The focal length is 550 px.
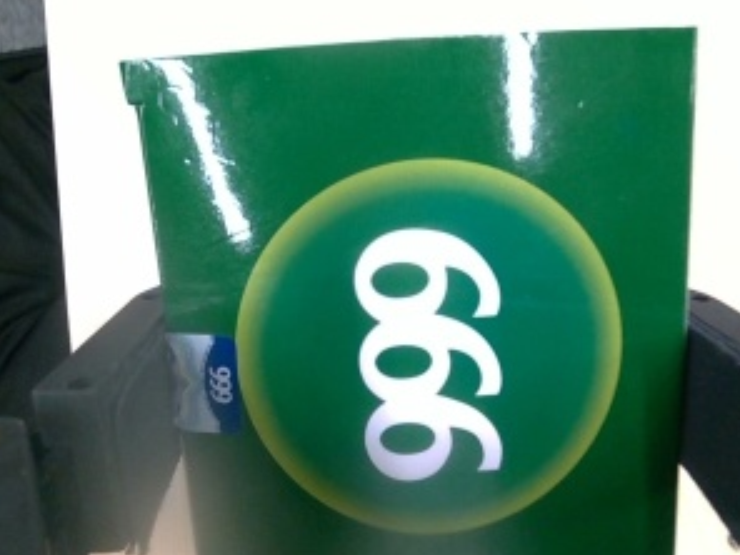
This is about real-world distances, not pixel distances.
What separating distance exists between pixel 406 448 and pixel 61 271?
0.418 meters

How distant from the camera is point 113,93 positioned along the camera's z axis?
365mm

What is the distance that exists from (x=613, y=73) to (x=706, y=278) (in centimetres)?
33.3

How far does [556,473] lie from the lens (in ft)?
0.257

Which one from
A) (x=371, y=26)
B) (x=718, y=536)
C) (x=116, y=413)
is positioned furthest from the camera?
(x=371, y=26)

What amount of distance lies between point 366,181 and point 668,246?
0.136 ft

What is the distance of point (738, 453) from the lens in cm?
7.0

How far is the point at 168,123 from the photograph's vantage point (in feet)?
0.236

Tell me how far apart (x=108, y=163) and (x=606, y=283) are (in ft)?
1.152

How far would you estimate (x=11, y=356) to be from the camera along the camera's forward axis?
385 mm

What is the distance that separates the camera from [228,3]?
15.47 inches

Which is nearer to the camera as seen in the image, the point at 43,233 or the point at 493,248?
the point at 493,248

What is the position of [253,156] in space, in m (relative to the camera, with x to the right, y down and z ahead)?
(-0.015, -0.016, 0.072)

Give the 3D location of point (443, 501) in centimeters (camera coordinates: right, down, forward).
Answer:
(1.1, 3.3, 7.9)

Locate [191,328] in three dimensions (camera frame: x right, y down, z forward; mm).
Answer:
(-26, 7, 78)

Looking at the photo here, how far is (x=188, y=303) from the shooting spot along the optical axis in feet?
0.252

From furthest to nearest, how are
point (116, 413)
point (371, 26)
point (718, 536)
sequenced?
1. point (371, 26)
2. point (718, 536)
3. point (116, 413)

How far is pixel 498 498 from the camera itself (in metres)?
0.079

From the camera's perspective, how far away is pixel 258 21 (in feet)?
1.276

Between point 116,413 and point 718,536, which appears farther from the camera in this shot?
point 718,536

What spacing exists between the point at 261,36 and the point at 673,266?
1.231ft

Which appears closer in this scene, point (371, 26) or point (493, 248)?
point (493, 248)

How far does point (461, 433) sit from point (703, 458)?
0.034 metres
